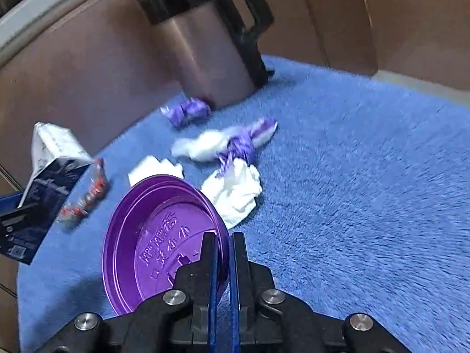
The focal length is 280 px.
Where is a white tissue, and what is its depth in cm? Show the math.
Location: (233, 194)
Endpoints: (224, 173), (250, 211)
Size in the image = √((250 − 224)² + (211 − 173)²) = 46 px
Real size ≈ 4.4 cm
Distance = focal length × real size / size in the image = 280 × 4.4 / 46 = 26.8 cm
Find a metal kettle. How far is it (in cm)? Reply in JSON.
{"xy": [212, 53], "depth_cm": 38.9}
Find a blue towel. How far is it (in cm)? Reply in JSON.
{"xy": [399, 204], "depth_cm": 19.5}
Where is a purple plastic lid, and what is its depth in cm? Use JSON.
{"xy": [157, 227], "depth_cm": 15.5}
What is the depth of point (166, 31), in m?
0.377
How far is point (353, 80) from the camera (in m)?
0.345
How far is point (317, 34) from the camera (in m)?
0.738
